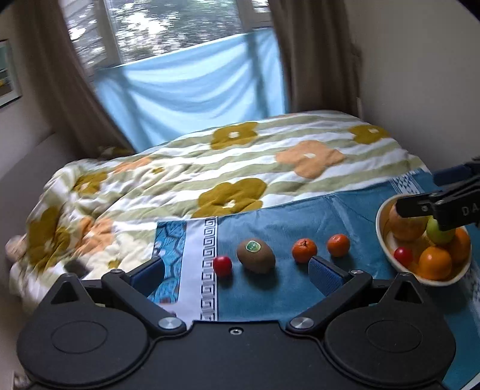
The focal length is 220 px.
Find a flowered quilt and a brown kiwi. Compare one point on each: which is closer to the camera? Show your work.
Flowered quilt: at (97, 213), depth ~ 91.4 cm
Brown kiwi: at (255, 255), depth ~ 32.3 cm
Depths: 32.3 < 91.4
Closer: brown kiwi
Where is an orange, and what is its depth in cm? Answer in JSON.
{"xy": [339, 243], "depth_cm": 31.0}
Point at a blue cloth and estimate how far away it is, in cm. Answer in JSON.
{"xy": [159, 99], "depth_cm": 140.5}
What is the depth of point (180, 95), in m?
1.41
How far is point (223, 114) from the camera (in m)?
1.53
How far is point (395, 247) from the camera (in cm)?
29.6
